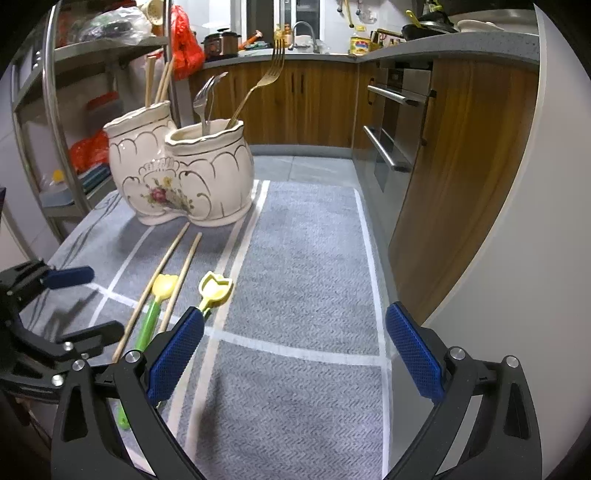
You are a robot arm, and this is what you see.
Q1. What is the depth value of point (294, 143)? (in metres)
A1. It's about 1.552 m away.

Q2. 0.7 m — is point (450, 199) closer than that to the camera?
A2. yes

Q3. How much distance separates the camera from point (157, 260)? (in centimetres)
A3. Looks like 19.4 cm.

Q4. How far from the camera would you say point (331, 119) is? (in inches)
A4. About 55.1 in from the camera.

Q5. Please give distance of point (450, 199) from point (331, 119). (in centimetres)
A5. Estimated: 129.0 cm.

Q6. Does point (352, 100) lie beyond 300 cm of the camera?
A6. no

